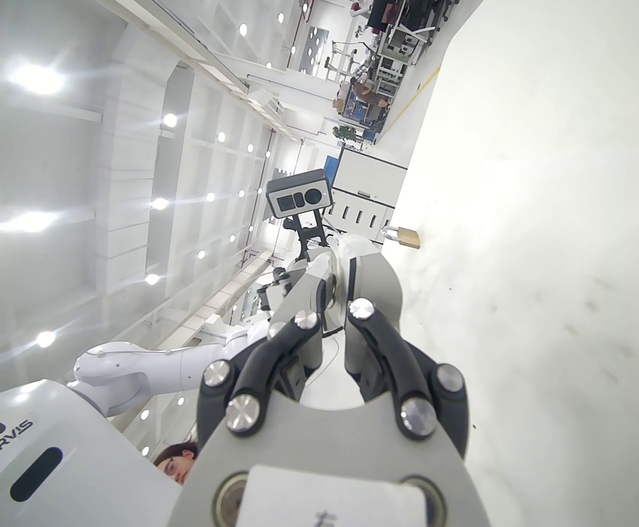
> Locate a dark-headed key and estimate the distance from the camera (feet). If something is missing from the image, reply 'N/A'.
N/A
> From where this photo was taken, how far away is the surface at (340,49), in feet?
19.3 feet
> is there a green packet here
no
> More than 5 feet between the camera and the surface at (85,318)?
yes
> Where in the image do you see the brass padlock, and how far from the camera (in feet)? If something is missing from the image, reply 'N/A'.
(408,235), 1.3 feet
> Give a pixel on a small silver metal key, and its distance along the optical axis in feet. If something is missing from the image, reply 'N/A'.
N/A
